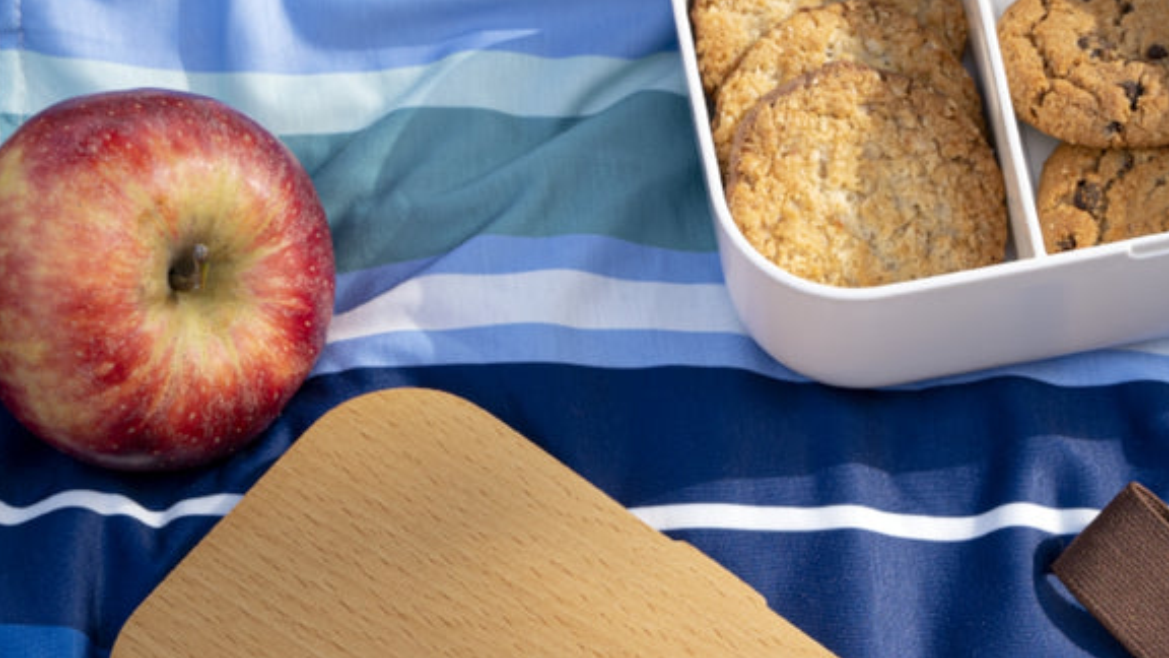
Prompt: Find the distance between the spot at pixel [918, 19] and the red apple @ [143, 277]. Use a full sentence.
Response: Measured in 3D, the distance from the spot at pixel [918, 19] to the red apple @ [143, 277] is 16.7 centimeters.

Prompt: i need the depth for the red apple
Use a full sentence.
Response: The distance between the lens and the red apple is 62.2 centimeters.

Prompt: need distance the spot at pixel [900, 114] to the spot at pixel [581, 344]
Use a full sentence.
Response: The 3D distance between the spot at pixel [900, 114] and the spot at pixel [581, 344] comes to 8.4 centimeters.

